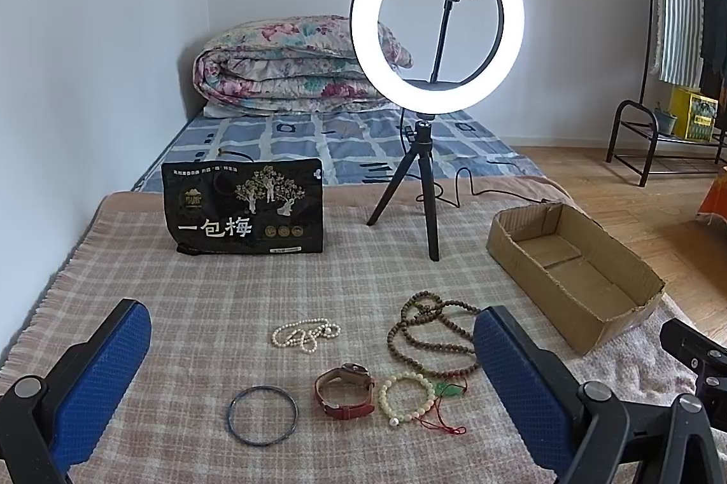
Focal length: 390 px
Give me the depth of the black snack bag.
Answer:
56.1 cm
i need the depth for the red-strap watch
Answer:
36.5 cm
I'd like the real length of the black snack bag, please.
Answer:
23.3 cm
